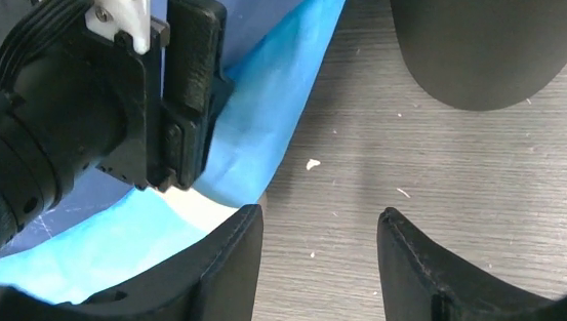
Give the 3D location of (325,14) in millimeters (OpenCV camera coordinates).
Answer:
(24, -82, 247)

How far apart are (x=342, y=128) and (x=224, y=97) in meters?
0.085

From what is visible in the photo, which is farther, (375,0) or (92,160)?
(375,0)

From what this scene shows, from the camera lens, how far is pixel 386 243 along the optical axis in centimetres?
12.3

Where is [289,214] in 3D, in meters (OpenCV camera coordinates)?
(0.005, 0.038, 0.314)

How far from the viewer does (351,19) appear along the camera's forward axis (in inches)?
11.67

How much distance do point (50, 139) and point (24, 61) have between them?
0.088ft

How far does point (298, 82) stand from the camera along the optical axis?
25.8 centimetres

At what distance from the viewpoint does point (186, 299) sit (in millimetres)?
75

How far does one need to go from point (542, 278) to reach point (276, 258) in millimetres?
175

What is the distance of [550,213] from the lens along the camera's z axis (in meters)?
0.252

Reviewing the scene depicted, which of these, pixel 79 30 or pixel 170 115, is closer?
pixel 79 30

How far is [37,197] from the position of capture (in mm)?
156

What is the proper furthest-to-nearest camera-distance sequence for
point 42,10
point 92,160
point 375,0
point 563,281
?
point 375,0 → point 563,281 → point 92,160 → point 42,10

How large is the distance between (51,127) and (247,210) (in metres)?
0.074

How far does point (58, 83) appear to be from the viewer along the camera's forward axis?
162mm

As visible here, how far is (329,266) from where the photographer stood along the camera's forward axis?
30.4cm

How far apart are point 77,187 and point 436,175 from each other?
27.1cm

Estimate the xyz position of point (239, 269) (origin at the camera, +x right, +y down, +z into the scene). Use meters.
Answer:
(-0.011, 0.027, 0.111)

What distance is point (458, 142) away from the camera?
272mm

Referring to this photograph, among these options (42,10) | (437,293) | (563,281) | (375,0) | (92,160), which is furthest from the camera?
(375,0)

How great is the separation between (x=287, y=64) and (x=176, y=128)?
8.6cm

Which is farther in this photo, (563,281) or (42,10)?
(563,281)
